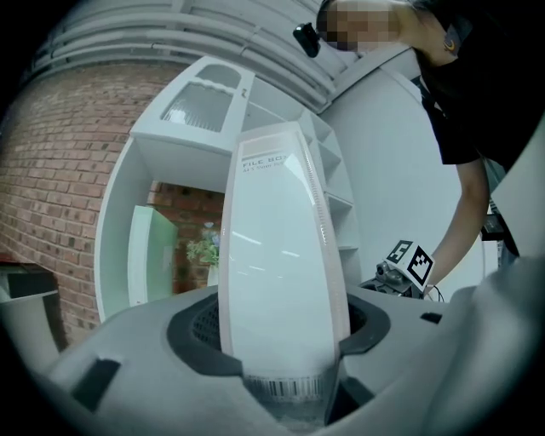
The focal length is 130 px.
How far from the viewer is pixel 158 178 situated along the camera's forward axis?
374mm

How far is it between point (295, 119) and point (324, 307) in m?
1.038

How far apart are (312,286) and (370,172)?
0.967 metres

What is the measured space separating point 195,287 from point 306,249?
57.9 centimetres

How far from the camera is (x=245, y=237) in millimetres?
79

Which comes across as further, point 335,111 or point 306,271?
point 335,111

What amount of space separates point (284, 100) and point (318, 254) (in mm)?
947

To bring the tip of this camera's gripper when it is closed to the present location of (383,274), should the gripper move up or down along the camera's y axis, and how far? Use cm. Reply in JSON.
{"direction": "down", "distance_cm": 5.8}

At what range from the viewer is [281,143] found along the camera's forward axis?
0.112m

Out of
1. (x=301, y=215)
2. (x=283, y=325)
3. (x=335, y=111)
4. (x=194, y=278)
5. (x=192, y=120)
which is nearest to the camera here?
(x=283, y=325)

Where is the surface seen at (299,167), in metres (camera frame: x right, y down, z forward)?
(0.018, -0.041, 0.100)

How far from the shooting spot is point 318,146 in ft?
2.205

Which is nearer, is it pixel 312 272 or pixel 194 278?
pixel 312 272

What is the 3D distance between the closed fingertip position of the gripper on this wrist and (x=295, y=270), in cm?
5.1

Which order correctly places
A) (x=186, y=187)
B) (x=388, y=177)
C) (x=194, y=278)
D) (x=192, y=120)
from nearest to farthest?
(x=192, y=120) < (x=194, y=278) < (x=186, y=187) < (x=388, y=177)

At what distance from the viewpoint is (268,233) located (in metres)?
0.078

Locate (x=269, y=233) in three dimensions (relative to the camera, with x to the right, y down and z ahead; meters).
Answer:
(-0.004, 0.010, 0.078)

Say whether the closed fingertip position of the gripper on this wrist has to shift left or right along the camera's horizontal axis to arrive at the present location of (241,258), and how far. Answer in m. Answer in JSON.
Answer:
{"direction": "left", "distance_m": 0.029}

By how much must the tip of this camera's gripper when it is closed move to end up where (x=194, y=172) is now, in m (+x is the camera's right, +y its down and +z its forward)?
(-0.283, -0.206, 0.266)

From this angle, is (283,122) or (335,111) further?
(335,111)

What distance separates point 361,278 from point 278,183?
772mm

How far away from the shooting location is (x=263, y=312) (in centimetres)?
6.0

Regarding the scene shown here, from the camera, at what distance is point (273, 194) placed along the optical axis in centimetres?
9.2

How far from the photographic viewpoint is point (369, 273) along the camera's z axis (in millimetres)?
594

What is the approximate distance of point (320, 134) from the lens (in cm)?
88.9

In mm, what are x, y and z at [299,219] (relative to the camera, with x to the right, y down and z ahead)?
(14, 1, 80)

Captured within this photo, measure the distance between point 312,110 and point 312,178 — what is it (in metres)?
1.809
